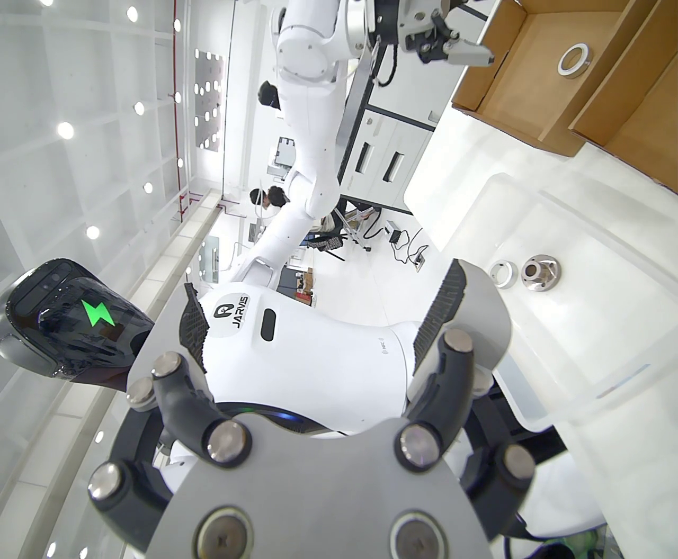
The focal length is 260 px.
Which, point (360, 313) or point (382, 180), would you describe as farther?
point (360, 313)

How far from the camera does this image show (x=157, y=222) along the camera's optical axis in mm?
4891

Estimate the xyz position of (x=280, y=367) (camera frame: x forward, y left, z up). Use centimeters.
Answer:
(39.3, 7.1, -15.3)

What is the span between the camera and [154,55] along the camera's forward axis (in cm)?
380.1

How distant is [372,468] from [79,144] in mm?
4575

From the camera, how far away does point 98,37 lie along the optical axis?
2819 mm

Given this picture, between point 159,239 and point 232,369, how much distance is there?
18.995 feet

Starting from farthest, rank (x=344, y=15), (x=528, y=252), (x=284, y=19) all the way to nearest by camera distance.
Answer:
1. (x=528, y=252)
2. (x=284, y=19)
3. (x=344, y=15)

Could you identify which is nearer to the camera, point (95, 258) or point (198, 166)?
point (95, 258)

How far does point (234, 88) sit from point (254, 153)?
47.18 inches

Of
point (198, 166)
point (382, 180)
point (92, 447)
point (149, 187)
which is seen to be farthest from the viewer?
point (198, 166)

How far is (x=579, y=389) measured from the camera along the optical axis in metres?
0.285

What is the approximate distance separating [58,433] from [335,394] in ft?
15.847

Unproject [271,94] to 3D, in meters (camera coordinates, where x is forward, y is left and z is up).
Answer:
(1.845, 0.393, 1.279)

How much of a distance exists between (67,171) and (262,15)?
3.945 meters

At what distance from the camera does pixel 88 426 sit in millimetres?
3257

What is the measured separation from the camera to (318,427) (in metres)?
0.395

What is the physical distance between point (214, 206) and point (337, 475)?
250.50 inches

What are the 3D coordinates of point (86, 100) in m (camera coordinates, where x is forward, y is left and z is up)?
(2.942, 2.944, 2.075)

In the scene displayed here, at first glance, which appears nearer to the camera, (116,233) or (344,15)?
(344,15)

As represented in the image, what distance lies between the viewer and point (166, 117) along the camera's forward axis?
14.782ft

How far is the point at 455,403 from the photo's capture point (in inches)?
2.40

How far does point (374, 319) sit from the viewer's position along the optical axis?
2.574m
